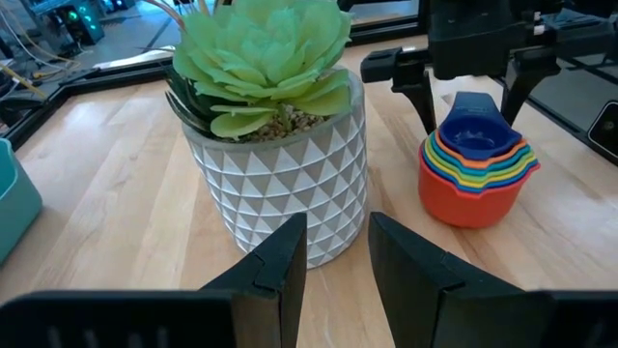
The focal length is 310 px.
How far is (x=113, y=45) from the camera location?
12.215ft

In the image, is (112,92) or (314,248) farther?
(112,92)

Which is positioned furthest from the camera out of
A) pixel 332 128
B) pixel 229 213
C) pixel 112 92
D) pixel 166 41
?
pixel 166 41

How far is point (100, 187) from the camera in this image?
0.37 m

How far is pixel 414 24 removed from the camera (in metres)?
0.62

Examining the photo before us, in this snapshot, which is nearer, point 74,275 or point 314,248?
point 314,248

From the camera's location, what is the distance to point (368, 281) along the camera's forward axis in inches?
9.38

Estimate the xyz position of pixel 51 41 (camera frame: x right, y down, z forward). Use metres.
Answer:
(-3.013, -1.585, 3.594)

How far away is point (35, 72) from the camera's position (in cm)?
316.2

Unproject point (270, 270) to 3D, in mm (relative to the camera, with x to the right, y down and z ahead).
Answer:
(-9, 20, 66)

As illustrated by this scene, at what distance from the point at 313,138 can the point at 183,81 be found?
0.267 feet

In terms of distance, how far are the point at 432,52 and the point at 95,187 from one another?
39.0cm

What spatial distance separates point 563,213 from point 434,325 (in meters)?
0.27

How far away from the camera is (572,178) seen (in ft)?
0.95

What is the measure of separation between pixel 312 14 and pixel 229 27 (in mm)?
44

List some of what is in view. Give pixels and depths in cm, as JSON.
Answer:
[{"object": "dark blue cup", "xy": [475, 136], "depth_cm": 23.9}]

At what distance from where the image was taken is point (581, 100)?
0.38 meters

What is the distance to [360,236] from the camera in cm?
27.1
